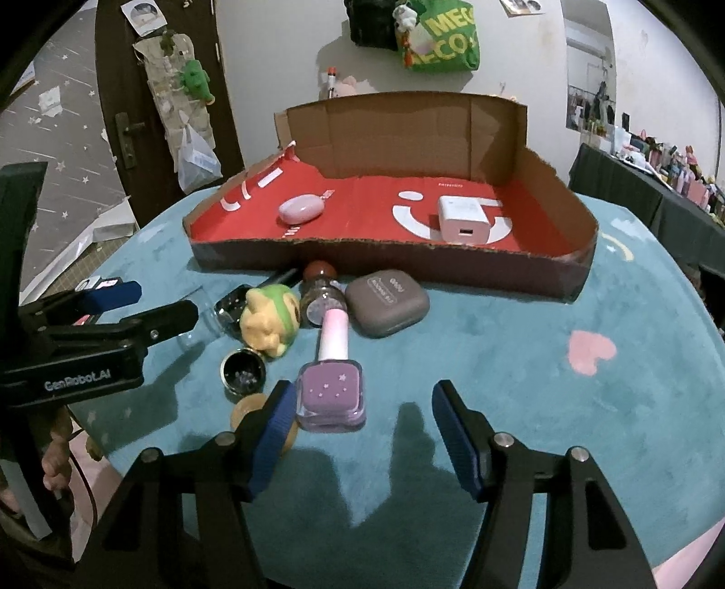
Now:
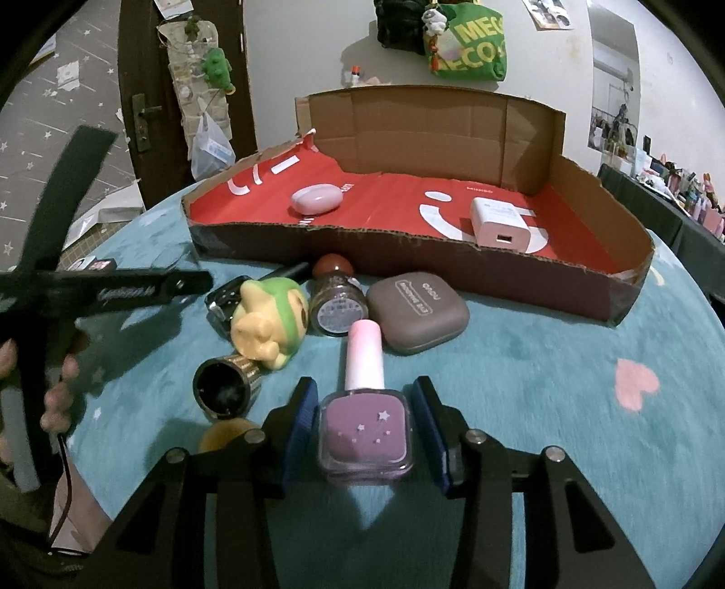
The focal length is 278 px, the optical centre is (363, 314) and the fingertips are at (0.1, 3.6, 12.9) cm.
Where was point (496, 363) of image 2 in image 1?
[454, 339]
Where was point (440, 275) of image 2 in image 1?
[405, 270]
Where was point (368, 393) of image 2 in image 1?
[332, 362]
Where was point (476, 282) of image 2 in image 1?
[439, 273]
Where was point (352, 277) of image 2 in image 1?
[333, 279]
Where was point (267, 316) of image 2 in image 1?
[269, 314]
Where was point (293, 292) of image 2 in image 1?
[287, 295]
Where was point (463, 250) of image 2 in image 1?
[419, 250]
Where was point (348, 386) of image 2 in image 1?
[319, 359]
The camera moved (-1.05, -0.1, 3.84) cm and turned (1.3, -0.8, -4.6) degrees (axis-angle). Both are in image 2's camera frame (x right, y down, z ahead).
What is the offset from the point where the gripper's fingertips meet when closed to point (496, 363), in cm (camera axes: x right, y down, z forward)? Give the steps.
Match in image 1: (454, 339)
Lens distortion: too large to triangulate
Estimated depth ≈ 13.2 cm
Right of the camera ≈ 6.9 cm
Down from the camera ≈ 2.5 cm
Offset = (right, down, depth) − fingertips = (6.9, 2.5, 13.2) − (0.1, 3.6, 12.9) = (6.8, -1.1, 0.3) cm
Between the fingers? no
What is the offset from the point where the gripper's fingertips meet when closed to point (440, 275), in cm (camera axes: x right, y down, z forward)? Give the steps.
Match in image 1: (405, 270)
Lens distortion: small
With the camera's turn undone = (405, 270) rotated by (-1.3, 0.8, 4.6) degrees = (412, 280)
Parallax in x = 412 − 440 = -28 px
Pixels from centre = 412 − 363 = 49 px
Depth = (focal length × move right − pixels from centre × move ahead) ÷ parallax = (278 × (-1.05) − 49 × 3.84) ÷ (-28) = (-291.9 − 188.16) ÷ (-28) = -480.06 ÷ (-28) = 17.1 cm
Right of the camera ≈ 4.9 cm
Down from the camera ≈ -2.5 cm
Offset = (right, down, depth) − fingertips = (4.9, -2.5, 17.1) − (0.1, 3.6, 12.9) = (4.8, -6.1, 4.2) cm
Between the fingers? no
